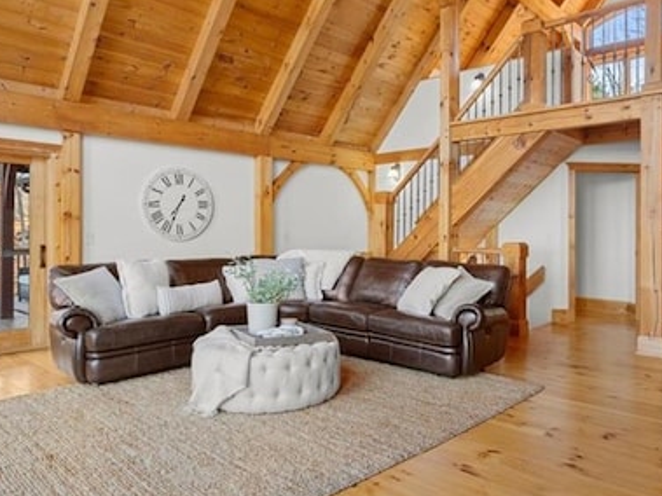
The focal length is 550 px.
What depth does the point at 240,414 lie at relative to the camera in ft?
11.6

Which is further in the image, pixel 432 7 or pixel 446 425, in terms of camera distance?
pixel 432 7

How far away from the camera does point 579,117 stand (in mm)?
5149

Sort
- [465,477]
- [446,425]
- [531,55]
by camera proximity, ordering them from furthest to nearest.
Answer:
[531,55], [446,425], [465,477]

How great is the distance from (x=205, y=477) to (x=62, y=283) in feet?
8.36

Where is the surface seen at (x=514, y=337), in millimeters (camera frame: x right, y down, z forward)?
(1974, 960, 5695)

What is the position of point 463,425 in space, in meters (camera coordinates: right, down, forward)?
(0.81, 1.07, 3.27)

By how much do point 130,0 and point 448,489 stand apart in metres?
5.18

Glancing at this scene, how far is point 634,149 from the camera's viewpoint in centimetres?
663

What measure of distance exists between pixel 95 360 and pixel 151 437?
132cm

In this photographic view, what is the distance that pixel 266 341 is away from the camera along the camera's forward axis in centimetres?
370

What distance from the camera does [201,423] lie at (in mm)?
3433

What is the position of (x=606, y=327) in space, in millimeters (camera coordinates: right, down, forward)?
(3290, 946, 6201)

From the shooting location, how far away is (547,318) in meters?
6.89

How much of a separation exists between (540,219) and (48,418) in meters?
5.93

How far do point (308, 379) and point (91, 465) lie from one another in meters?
1.26

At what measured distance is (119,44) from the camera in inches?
228

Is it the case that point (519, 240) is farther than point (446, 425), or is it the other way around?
point (519, 240)

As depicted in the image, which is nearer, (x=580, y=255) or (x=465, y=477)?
(x=465, y=477)

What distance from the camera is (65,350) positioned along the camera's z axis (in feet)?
14.6

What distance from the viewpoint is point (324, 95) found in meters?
7.68

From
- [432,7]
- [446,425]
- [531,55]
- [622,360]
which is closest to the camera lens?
[446,425]

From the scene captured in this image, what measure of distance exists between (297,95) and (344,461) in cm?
561
